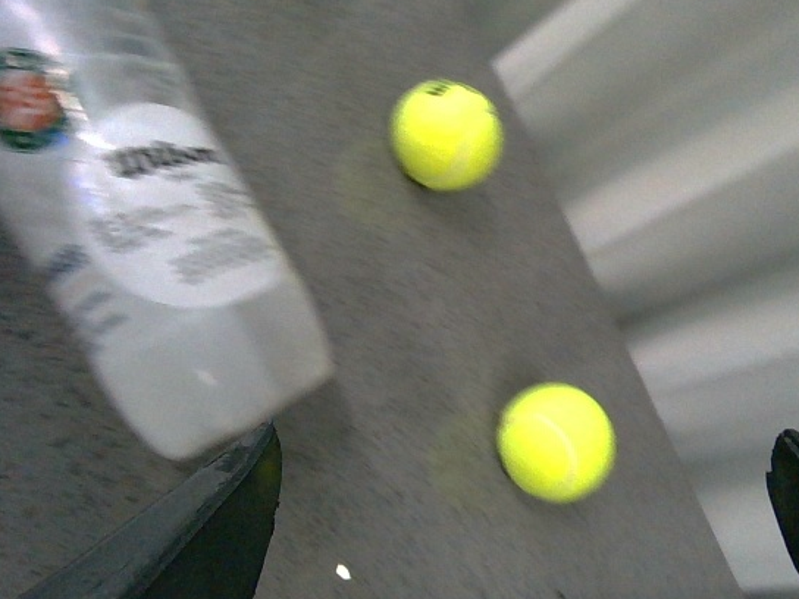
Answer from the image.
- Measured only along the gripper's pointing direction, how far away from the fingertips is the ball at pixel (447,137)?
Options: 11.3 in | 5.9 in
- 11.3 in
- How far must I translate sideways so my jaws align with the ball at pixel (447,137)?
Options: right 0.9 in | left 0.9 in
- left 0.9 in
